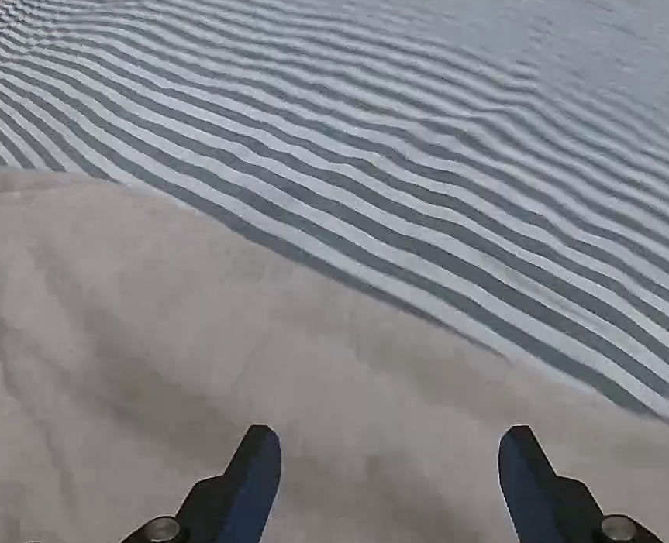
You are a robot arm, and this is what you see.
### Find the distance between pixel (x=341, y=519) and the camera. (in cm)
Around 18.8 centimeters.

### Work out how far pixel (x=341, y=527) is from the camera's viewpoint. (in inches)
Around 7.3 inches.

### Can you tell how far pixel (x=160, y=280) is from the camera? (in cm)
Around 26.7 centimeters.

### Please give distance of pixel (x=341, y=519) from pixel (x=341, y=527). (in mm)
Around 4 millimeters.

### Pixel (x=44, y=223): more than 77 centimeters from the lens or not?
No.

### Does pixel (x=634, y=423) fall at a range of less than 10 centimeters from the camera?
No.

